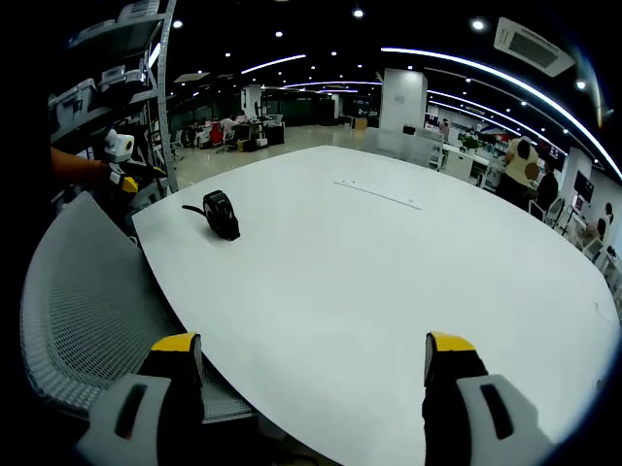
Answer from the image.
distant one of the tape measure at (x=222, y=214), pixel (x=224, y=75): pixel (x=224, y=75)
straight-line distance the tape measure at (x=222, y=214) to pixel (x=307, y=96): 6.9 meters
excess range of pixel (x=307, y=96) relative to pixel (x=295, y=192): 4.9 meters
